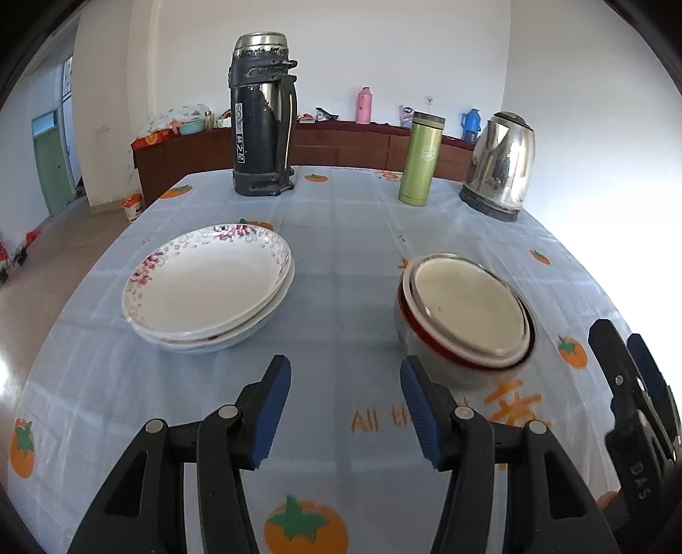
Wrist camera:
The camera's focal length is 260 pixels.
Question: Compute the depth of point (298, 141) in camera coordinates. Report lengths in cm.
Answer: Its depth is about 184.0cm.

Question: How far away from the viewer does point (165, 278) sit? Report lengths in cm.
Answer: The camera is 24.4cm from point (165, 278).

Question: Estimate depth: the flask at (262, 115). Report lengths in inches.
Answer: That's 14.5in.

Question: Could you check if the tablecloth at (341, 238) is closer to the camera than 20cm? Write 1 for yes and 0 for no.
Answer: 0

